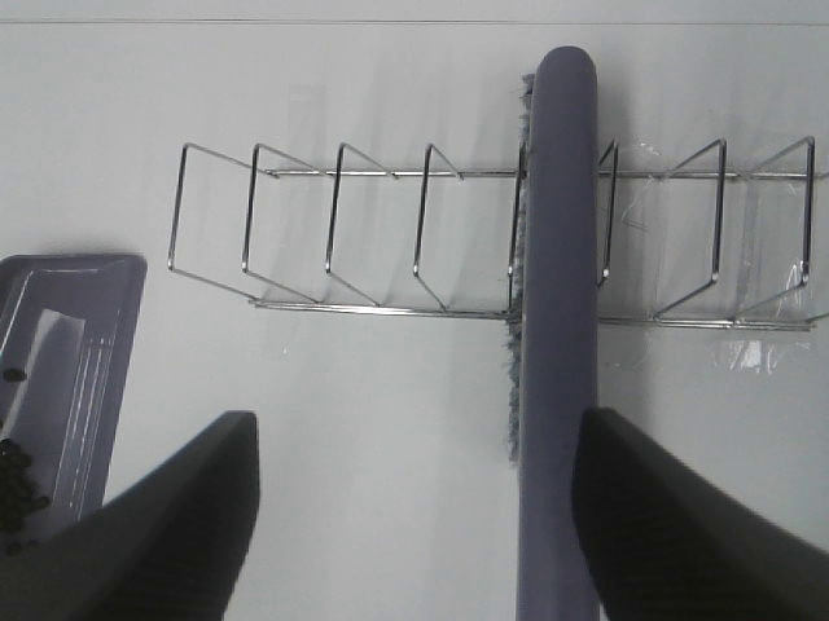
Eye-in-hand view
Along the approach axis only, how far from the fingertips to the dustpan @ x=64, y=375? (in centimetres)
26.1 centimetres
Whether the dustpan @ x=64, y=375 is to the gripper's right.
No
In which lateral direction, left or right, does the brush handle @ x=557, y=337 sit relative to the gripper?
Right
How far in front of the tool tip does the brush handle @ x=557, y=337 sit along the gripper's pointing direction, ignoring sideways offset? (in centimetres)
13.6 centimetres
